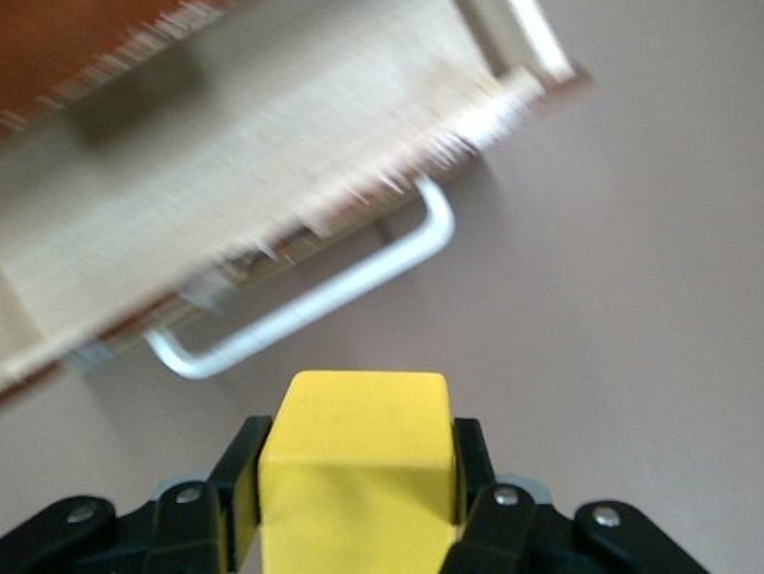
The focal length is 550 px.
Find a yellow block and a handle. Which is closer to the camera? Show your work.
Yellow block: at (359, 453), depth ≈ 13.2 cm
Handle: at (209, 363), depth ≈ 39.8 cm
Compare the depths: 13.2 < 39.8
Closer: yellow block
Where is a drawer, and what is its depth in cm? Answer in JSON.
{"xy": [364, 71], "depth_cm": 29.9}
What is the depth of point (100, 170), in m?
0.30
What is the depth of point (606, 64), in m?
0.43
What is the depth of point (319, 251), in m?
0.43
